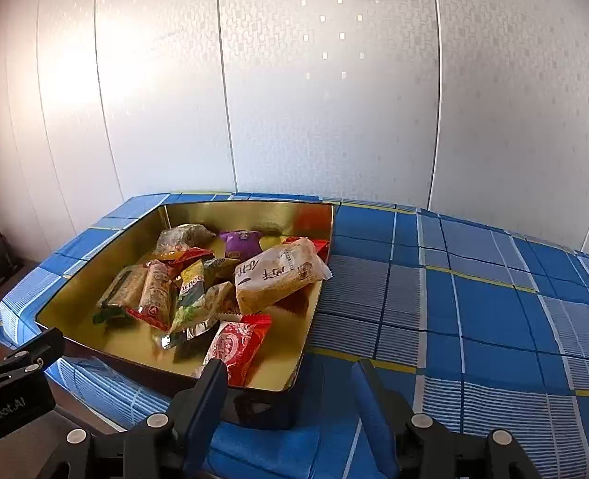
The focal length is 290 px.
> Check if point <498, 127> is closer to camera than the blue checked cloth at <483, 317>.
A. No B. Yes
A
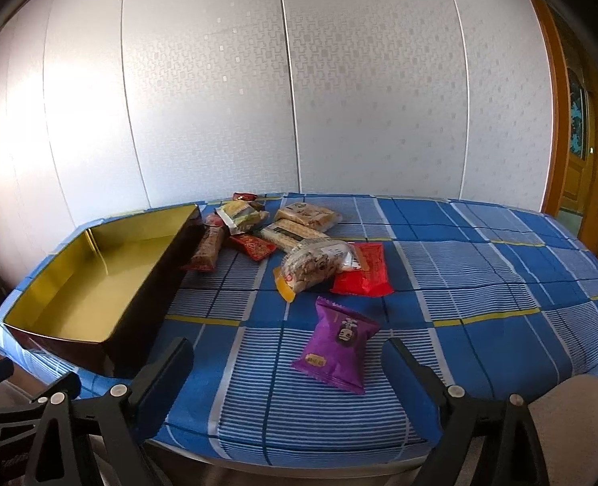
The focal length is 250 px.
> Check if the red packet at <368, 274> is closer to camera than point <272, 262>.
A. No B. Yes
B
